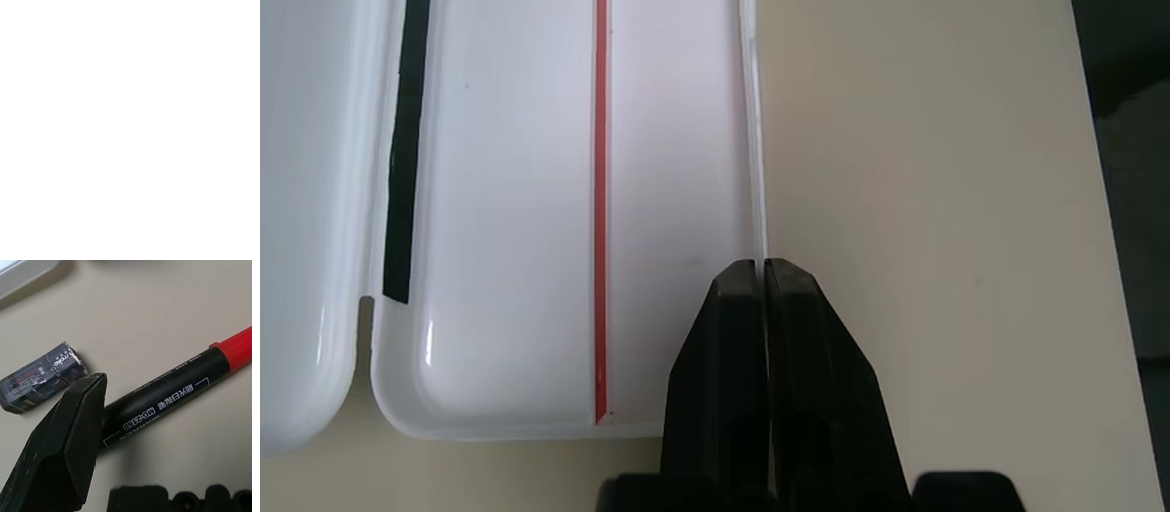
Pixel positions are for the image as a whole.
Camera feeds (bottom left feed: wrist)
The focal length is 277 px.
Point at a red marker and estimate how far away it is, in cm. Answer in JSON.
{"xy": [172, 391], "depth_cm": 14.3}
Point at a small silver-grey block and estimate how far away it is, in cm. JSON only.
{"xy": [39, 378], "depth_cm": 13.9}
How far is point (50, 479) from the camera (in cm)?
7.6
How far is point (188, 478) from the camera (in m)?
0.142
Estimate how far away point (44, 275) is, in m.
0.172
